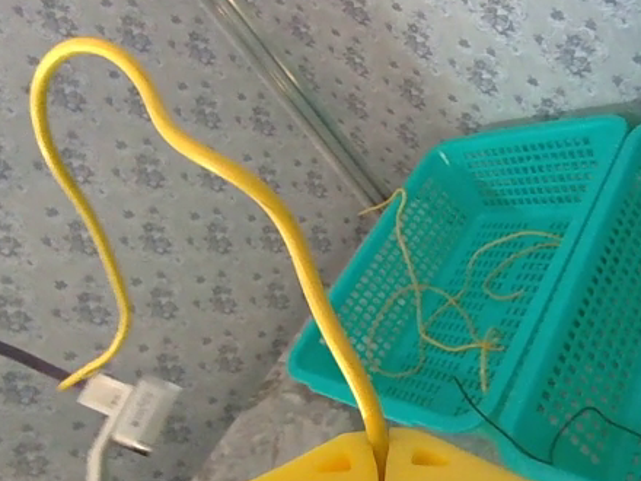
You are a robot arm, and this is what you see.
| depth of the spot at pixel (472, 85) | 65.4 cm |
| measured depth of the spot at pixel (15, 133) | 67.4 cm |
| distance camera to the spot at pixel (357, 471) | 7.6 cm |
| 3D dist the spot at pixel (15, 133) to the spot at pixel (357, 471) | 70.8 cm |
